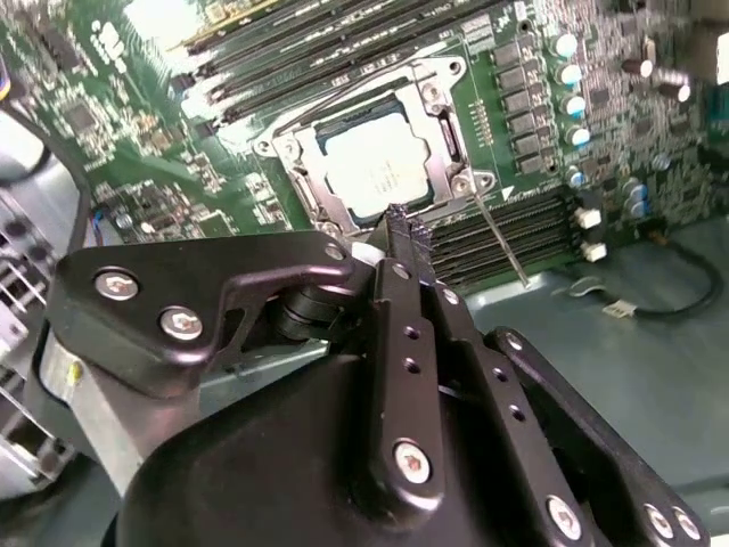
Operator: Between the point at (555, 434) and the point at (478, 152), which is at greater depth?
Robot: point at (478, 152)
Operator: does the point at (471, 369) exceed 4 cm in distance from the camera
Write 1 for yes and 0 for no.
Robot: 1
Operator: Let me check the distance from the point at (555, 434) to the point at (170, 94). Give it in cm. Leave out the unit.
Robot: 20.3
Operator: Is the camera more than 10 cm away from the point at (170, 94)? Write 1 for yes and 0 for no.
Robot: 1
